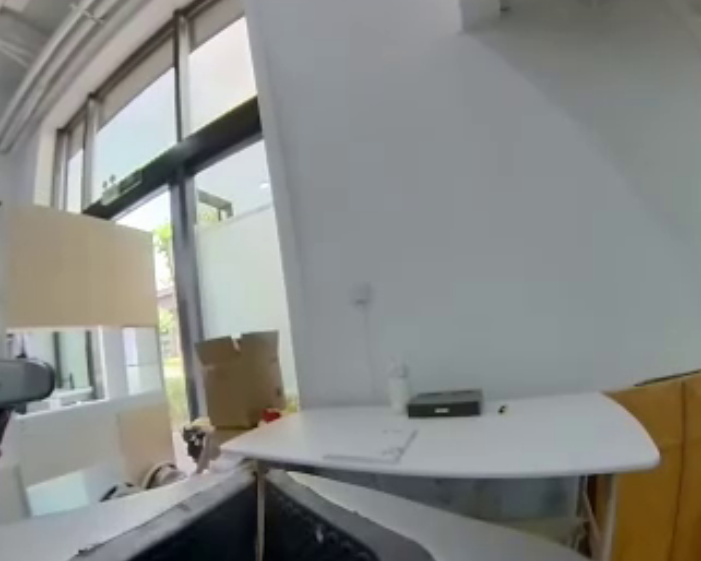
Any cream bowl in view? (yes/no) No
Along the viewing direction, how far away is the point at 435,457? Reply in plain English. Looks like 0.71 metres.
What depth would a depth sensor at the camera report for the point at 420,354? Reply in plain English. 1.38 metres.
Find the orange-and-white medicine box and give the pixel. I don't see an orange-and-white medicine box.
